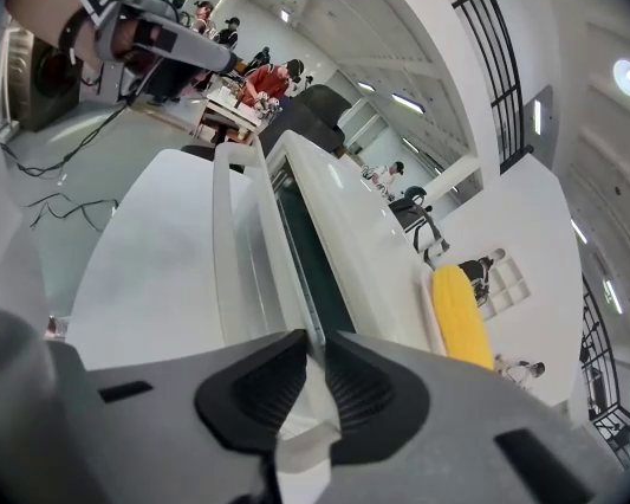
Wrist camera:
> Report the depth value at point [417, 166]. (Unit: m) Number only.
5.428
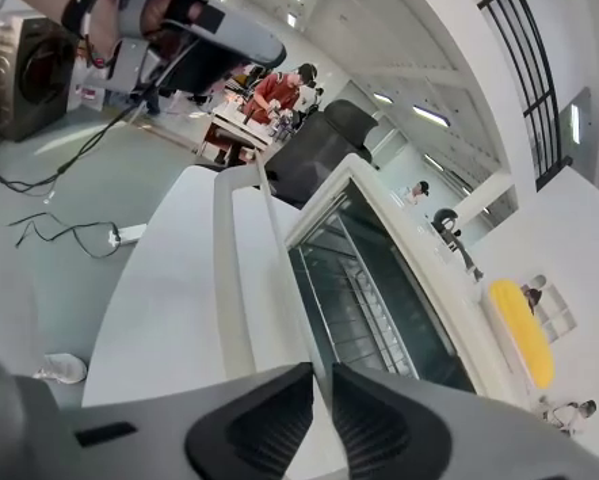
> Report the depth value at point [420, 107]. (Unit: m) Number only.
3.465
